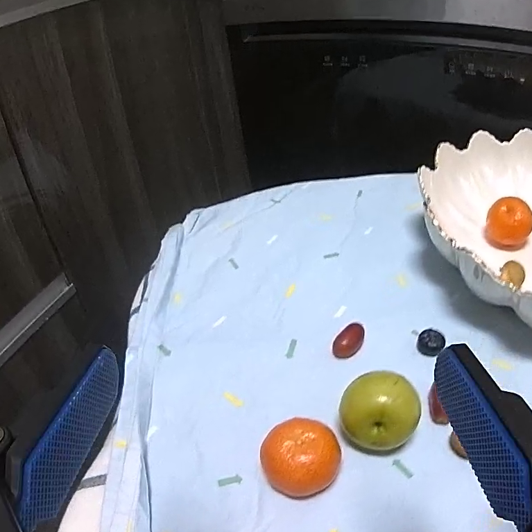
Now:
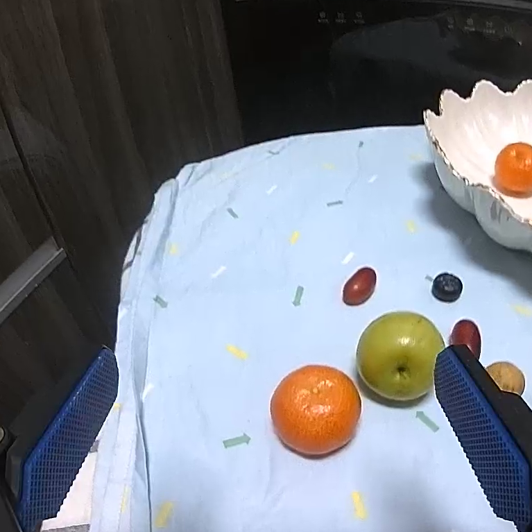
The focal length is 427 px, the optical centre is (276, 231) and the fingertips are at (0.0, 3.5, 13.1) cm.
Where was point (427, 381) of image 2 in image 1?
[403, 431]
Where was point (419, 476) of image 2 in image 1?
[391, 517]
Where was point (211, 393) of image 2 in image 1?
[208, 436]
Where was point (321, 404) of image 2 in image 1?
[303, 453]
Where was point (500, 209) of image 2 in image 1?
[482, 272]
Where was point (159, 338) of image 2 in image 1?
[163, 383]
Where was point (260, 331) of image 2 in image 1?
[254, 381]
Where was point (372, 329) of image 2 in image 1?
[353, 387]
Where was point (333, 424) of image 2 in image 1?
[314, 472]
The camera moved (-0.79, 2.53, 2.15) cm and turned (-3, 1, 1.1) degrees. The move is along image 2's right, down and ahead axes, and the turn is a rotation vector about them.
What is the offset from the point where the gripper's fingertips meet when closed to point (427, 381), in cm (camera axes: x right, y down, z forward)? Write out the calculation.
Match in image 1: (403, 431)
Lens distortion: noticeable, but triangulation still works here
Corrected for the turn = (403, 431) rotated by (3, -1, -1.1) degrees = (396, 401)
Disparity in x = 396 - 427 = -31 px
Pixels from centre = 396 - 276 = 120 px
Depth = (focal length * move right - pixels from centre * move ahead) / disparity = (427 * (-0.79) - 120 * 2.15) / (-31) = (-337.33 - 258) / (-31) = -595.33 / (-31) = 19.2 cm
Right of the camera ~ 7.5 cm
Down from the camera ~ 7.4 cm
Offset = (right, down, depth) - fingertips = (7.5, 7.4, 19.2) - (0.0, 3.5, 13.1) = (7.5, 3.9, 6.1) cm
Would the fingertips close on that exact spot? no
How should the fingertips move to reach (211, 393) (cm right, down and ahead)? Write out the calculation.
Match in image 1: (208, 436)
Lens distortion: too large to triangulate
Depth by eye ~ 23.2 cm
Right of the camera ~ -3.8 cm
Down from the camera ~ 9.3 cm
Offset = (right, down, depth) - fingertips = (-3.8, 9.3, 23.2) - (0.0, 3.5, 13.1) = (-3.8, 5.8, 10.1) cm
Would the fingertips close on that exact spot? no
